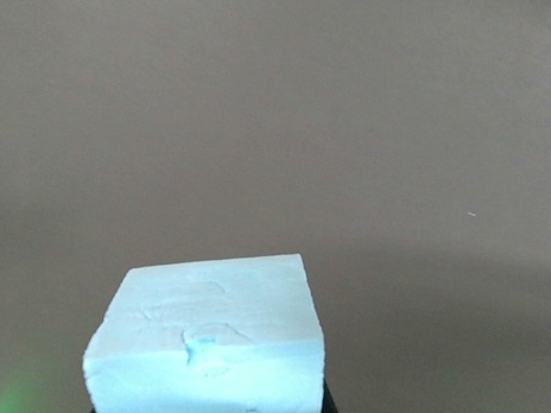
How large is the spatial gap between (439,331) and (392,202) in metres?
0.19

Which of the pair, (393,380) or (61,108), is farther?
(393,380)

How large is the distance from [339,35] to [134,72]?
22.6 centimetres

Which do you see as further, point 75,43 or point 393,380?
point 393,380

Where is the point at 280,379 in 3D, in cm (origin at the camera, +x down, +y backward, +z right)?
(4.2, -10.9, 0.1)

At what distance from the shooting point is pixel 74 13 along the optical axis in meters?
0.49

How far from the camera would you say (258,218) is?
1.823ft

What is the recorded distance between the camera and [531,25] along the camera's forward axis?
1.687ft

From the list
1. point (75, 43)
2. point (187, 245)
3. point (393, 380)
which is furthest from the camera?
point (393, 380)

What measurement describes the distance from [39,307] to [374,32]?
1.721 feet

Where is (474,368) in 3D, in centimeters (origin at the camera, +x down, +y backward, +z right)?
(21.9, -61.9, 26.8)

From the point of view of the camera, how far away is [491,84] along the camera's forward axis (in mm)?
528

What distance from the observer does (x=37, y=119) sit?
51.7 cm

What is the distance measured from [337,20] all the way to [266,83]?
0.10m

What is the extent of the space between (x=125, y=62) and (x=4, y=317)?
1.201 ft

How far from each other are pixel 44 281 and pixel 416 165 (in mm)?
479

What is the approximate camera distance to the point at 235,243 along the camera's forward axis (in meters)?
0.56

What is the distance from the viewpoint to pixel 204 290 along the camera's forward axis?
137 mm

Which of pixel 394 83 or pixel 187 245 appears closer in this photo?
pixel 394 83

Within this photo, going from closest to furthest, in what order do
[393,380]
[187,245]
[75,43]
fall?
[75,43] → [187,245] → [393,380]

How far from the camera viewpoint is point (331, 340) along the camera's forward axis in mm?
599

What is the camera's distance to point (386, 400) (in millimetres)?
626

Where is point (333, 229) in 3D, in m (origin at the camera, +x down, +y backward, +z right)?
(0.029, -0.562, 0.069)
